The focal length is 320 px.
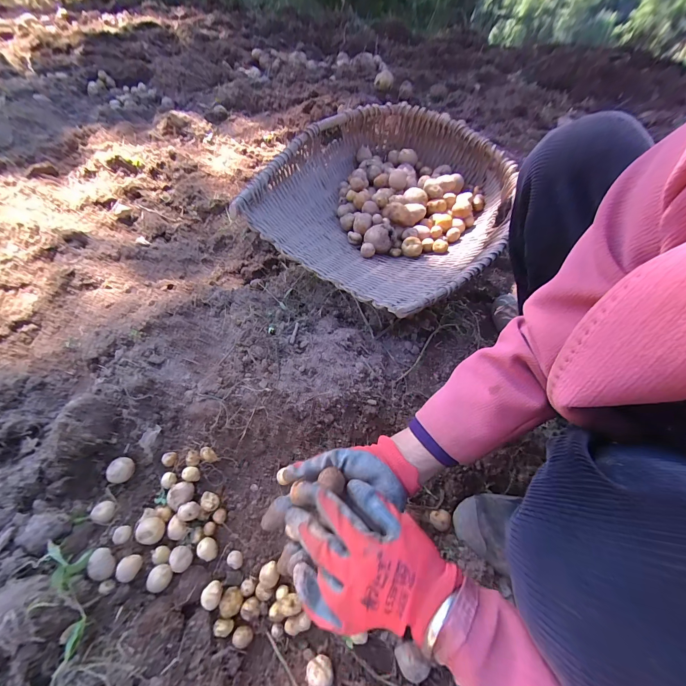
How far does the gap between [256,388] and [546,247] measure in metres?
0.433

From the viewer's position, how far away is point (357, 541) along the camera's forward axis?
0.264 m

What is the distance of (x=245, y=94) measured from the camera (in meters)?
1.178

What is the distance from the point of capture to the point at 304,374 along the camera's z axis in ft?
1.546

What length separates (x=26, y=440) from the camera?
18.12 inches

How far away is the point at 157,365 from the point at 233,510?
26.5 centimetres

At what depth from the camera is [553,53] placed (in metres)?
1.817

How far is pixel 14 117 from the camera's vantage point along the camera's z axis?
3.392ft

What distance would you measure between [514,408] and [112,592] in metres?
0.490

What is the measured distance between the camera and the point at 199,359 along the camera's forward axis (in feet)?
1.781

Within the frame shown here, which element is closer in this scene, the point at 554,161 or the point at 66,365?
the point at 554,161

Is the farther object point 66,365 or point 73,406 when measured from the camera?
point 66,365

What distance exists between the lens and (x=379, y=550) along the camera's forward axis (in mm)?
257

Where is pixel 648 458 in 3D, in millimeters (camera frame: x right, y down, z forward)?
(156, 59, 163)

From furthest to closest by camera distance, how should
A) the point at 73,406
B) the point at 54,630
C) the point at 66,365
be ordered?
the point at 66,365
the point at 73,406
the point at 54,630

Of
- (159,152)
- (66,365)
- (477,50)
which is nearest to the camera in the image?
(66,365)

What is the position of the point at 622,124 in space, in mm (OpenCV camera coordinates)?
(270, -212, 307)

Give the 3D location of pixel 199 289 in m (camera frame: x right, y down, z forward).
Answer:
(-0.297, -0.111, 0.652)

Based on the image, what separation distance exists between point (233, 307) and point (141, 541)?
0.374 meters

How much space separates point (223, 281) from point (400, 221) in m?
0.406

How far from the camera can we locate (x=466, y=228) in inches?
28.43

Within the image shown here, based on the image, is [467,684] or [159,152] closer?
[467,684]

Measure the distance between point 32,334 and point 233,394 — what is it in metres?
0.446
